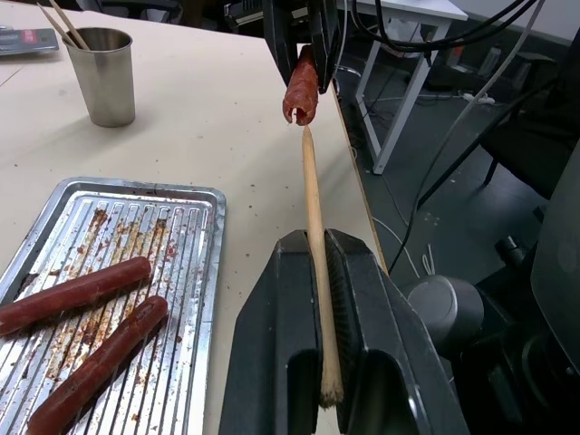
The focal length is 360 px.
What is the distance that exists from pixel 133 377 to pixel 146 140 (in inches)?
10.22

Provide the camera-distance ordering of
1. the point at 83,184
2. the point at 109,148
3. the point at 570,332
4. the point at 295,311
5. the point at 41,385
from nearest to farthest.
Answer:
the point at 295,311 < the point at 41,385 < the point at 570,332 < the point at 83,184 < the point at 109,148

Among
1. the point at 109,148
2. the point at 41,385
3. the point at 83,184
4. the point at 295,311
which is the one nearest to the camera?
the point at 295,311

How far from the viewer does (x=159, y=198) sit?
316 millimetres

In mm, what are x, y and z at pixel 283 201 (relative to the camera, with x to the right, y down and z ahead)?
(-6, -17, 348)

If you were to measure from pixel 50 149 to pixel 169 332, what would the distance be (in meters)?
0.25

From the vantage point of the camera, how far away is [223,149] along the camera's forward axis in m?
0.40

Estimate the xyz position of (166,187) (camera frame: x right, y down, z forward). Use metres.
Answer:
(-0.108, -0.028, 0.316)

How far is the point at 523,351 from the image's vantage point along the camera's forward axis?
31.2 centimetres

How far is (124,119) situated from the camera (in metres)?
0.40

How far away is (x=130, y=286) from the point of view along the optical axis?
0.819 feet

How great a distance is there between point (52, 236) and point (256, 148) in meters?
0.22

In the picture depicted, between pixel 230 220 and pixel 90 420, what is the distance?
175mm

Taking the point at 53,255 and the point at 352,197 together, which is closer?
the point at 53,255

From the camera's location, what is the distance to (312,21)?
204mm

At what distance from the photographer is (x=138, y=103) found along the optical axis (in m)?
0.44

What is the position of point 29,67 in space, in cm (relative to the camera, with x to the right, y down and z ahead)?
(-33.7, -19.8, 46.1)

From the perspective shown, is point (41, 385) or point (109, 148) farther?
point (109, 148)

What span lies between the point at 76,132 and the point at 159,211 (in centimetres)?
16.1

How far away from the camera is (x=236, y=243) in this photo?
299mm

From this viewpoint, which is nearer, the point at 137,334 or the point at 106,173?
the point at 137,334

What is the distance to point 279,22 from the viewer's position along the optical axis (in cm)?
21.4

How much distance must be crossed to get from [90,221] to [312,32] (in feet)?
0.73
